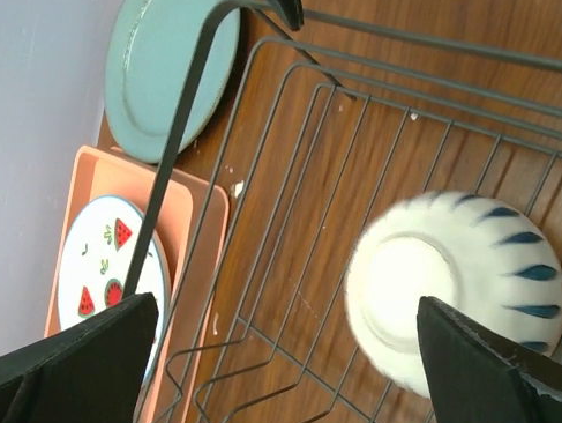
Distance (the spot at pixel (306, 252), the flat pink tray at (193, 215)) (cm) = 10
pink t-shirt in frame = no
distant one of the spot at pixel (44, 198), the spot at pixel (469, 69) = spot at pixel (44, 198)
